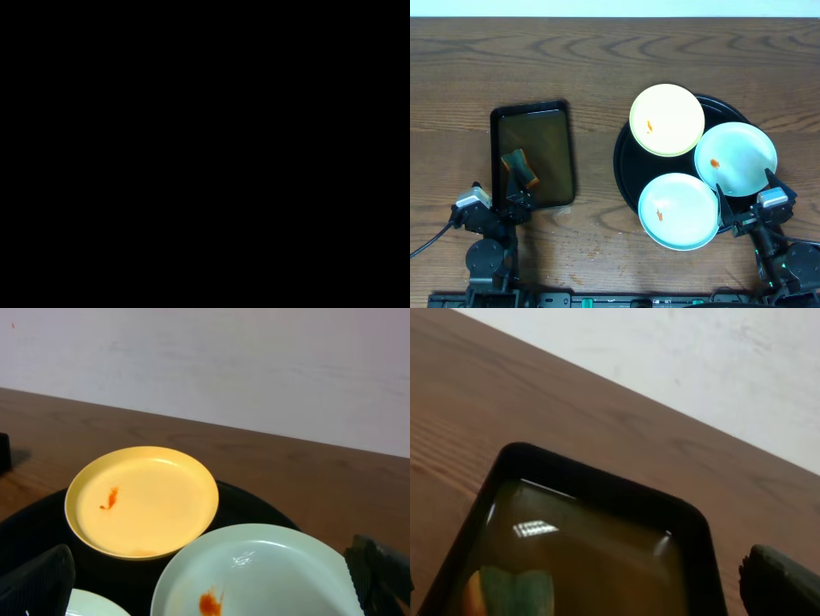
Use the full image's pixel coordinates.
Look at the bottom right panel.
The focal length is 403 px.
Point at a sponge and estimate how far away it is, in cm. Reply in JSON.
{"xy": [510, 605], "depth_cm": 23.3}
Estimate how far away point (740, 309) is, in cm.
53.5
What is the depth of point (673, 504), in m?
0.351
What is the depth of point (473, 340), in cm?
57.5
